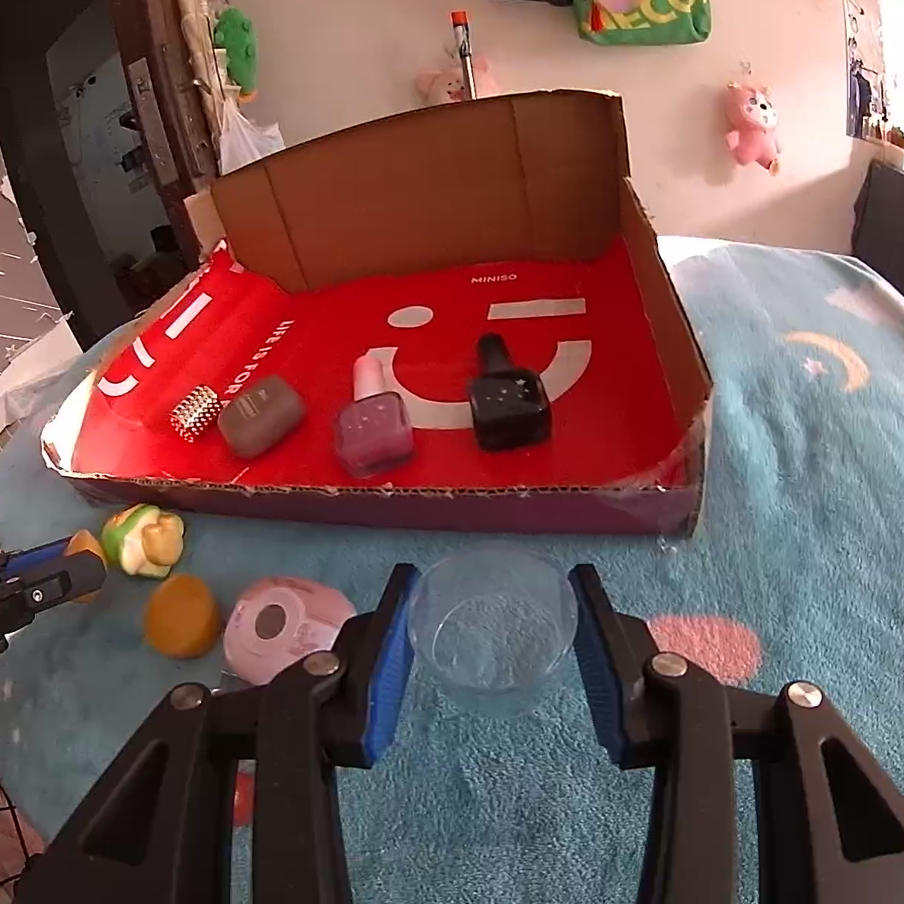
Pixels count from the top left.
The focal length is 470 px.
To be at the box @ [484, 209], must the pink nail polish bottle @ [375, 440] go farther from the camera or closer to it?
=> Farther.
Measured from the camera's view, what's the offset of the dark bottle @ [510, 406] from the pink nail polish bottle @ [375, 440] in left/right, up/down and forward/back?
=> 5.9 cm to the right, then 1.4 cm up, then 0.3 cm back.
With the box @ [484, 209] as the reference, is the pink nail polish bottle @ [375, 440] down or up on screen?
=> Down.
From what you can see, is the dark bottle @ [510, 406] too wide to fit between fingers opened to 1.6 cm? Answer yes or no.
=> Yes.
